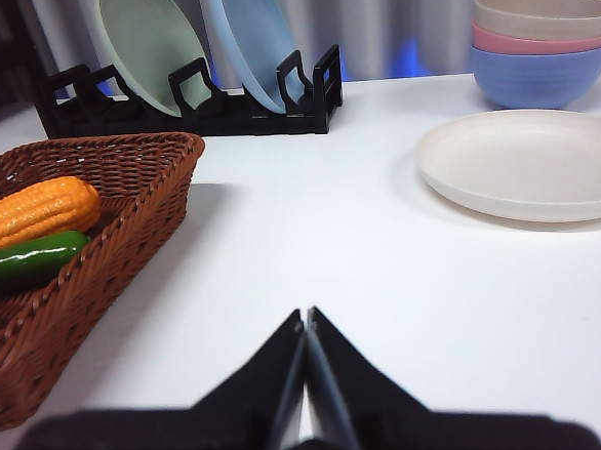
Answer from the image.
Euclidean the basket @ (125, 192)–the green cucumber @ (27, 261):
13.8 cm
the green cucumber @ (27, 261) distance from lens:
31.9 cm
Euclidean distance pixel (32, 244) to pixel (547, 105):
51.9 cm
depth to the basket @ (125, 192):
44.3 cm
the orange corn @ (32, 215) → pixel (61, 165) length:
12.3 cm
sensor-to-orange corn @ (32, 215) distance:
34.6 cm
